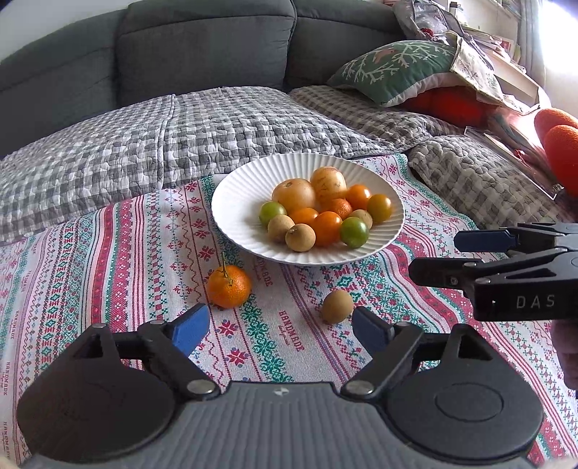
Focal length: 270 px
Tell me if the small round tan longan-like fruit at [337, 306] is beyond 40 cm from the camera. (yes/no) No.
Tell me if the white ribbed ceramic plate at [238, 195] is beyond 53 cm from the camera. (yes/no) No.
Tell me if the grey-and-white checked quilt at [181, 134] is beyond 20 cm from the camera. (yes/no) Yes.
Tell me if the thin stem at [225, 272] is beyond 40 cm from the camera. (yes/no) No.
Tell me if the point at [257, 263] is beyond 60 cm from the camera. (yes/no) No.
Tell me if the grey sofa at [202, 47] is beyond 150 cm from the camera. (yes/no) No.
